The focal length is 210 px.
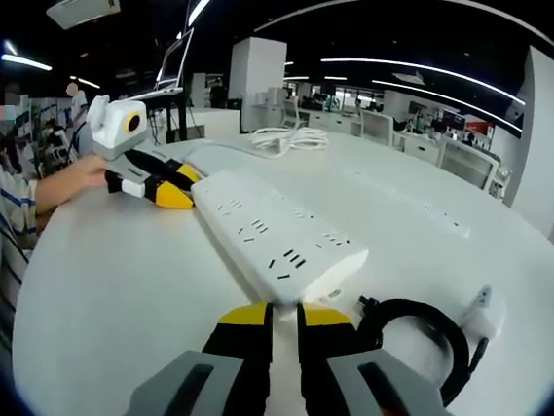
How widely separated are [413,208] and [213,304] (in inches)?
13.09

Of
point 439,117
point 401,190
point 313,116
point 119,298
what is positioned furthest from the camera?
point 439,117

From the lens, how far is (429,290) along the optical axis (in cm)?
14.7

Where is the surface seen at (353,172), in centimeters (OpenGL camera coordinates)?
(16.8, 7.8, -42.4)

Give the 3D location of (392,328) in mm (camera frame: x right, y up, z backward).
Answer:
(87, -91, -118)

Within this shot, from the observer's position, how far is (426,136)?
2.364 m

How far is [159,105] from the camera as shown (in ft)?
2.188

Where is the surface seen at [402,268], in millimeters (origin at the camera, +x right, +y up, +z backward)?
(129, -62, -176)

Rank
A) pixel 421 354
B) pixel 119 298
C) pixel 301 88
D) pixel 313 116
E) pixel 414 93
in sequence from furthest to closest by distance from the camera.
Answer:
pixel 301 88 > pixel 414 93 > pixel 313 116 > pixel 119 298 > pixel 421 354

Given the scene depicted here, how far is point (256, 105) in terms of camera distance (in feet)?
13.640

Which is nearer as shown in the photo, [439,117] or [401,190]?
[401,190]

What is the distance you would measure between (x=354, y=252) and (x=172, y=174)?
24.4 cm

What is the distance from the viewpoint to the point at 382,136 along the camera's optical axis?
2014 mm

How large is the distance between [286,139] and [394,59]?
477.0 cm

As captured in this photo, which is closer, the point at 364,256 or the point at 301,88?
the point at 364,256

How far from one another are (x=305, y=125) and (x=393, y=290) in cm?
332.5

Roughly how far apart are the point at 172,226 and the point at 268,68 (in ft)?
16.702

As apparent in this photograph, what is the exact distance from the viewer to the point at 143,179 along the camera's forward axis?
0.213m

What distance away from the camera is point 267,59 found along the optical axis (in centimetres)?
395.6

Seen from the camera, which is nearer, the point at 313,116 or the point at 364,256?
the point at 364,256

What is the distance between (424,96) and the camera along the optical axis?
143.17 inches

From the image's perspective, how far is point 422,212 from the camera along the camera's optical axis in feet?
0.948

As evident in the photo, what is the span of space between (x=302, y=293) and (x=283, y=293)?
12mm
